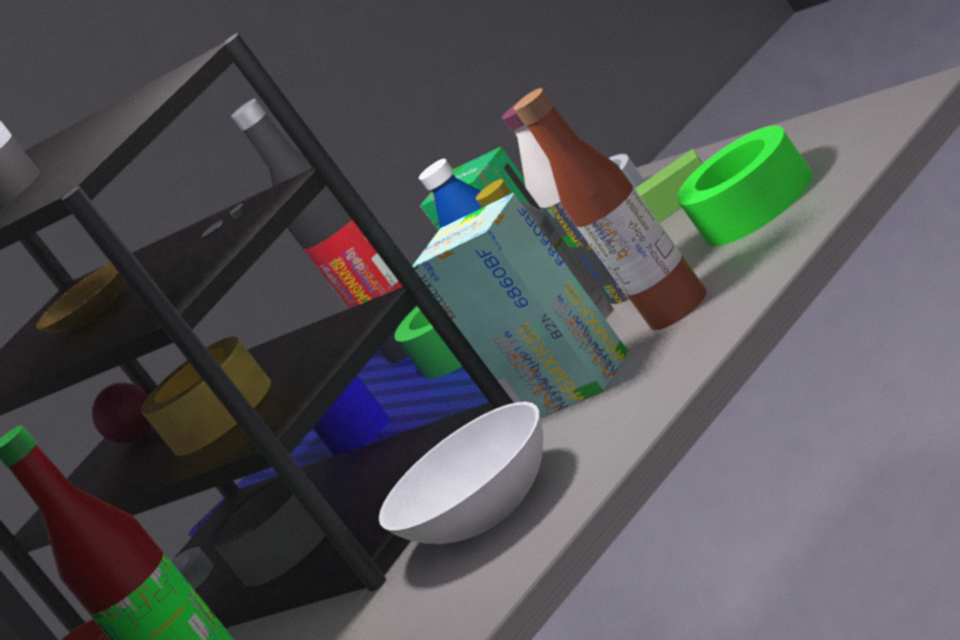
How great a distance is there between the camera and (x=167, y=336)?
215.6cm

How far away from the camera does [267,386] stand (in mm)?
2337

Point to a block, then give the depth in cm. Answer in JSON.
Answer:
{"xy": [668, 185], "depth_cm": 255.8}

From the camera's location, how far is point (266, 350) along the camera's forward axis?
245.4 centimetres

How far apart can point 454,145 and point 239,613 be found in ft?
10.929

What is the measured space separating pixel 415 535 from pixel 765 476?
6.569ft

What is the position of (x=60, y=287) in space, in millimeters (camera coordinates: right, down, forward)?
(-405, -31, 2569)

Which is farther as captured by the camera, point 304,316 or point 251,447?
point 304,316

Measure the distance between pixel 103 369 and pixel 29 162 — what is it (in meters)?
0.205

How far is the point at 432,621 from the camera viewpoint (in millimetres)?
2076

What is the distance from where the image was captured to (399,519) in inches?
87.10

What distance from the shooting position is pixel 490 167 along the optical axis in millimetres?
2609

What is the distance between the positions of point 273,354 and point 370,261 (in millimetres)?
284

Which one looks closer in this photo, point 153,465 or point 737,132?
point 153,465

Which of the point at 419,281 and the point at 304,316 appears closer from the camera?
the point at 419,281

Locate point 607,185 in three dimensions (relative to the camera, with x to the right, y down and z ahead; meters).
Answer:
(0.109, -0.115, 2.265)

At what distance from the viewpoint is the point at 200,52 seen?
5298 mm

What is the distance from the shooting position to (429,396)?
2.561 meters
